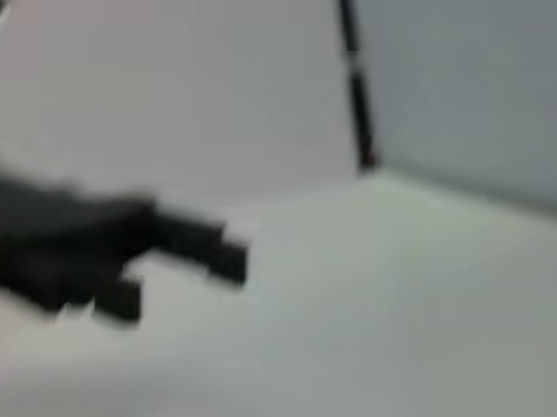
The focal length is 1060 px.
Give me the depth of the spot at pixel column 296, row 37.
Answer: Roughly 39 in.
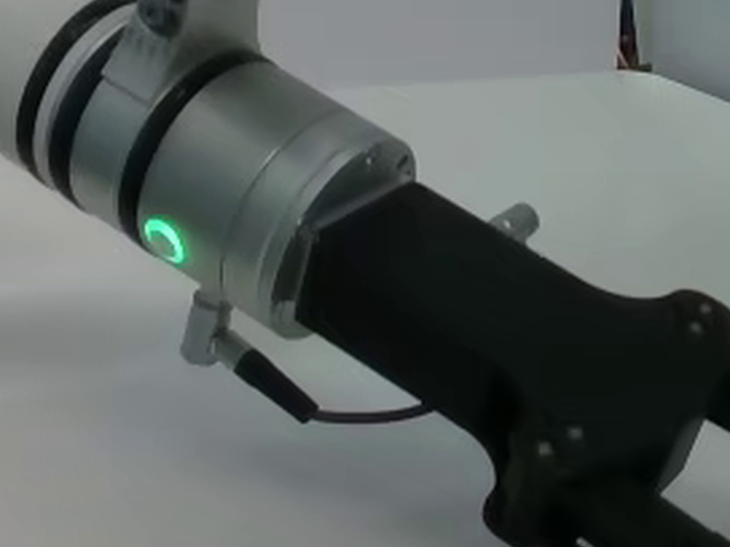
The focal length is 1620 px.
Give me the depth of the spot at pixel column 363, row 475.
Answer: Roughly 18 in.
